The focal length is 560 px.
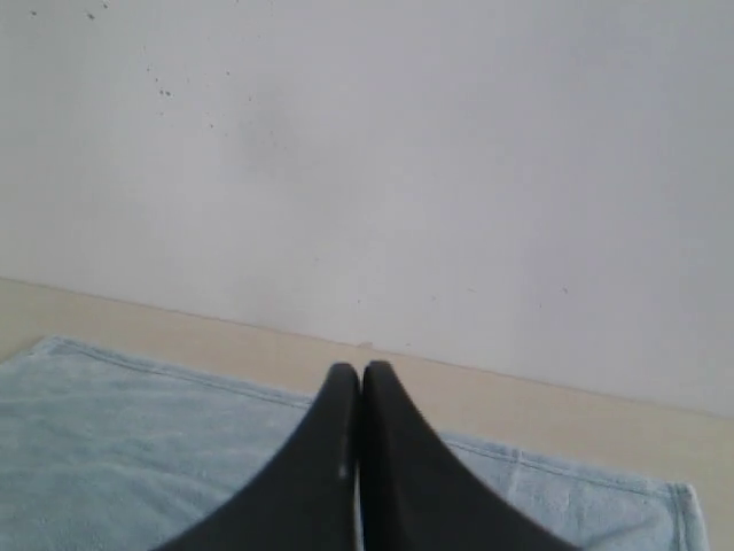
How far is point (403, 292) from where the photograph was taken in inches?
28.10

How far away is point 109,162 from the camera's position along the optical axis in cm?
78.9

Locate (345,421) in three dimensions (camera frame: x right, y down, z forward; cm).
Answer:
(-0.3, 2.7, 9.0)

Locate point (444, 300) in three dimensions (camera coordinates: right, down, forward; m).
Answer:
(0.098, 0.059, 0.700)

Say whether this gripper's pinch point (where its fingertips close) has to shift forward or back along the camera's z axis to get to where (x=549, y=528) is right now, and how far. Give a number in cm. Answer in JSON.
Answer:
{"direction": "forward", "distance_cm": 35.2}

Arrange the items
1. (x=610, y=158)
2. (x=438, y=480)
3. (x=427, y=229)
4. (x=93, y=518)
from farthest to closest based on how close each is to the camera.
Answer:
(x=427, y=229)
(x=610, y=158)
(x=93, y=518)
(x=438, y=480)

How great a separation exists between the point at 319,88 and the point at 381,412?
610 millimetres

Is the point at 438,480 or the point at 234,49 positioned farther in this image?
the point at 234,49

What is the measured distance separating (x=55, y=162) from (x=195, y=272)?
0.256m

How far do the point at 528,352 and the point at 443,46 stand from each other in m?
0.370

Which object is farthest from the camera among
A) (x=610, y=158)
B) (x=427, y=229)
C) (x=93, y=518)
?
(x=427, y=229)

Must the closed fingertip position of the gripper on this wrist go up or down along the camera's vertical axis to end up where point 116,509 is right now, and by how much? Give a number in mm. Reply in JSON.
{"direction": "down", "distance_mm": 182}

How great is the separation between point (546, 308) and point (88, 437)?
50.7 centimetres

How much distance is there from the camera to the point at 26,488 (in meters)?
0.493

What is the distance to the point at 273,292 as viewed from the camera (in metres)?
0.776

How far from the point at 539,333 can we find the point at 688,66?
1.051 ft

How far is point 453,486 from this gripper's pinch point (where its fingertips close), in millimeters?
48

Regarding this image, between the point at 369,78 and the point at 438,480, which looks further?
the point at 369,78

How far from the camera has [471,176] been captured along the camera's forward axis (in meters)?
0.638

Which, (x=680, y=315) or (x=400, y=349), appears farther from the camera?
(x=400, y=349)

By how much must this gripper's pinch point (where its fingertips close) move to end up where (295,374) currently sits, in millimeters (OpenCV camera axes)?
(-84, 116, 564)

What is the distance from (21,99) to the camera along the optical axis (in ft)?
2.619

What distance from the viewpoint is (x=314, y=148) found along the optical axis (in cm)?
68.7

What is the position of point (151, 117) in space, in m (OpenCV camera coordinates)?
(-0.279, -0.176, 0.744)

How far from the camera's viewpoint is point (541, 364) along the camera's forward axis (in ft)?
2.257

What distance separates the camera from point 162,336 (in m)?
0.767

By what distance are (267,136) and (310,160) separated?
62mm
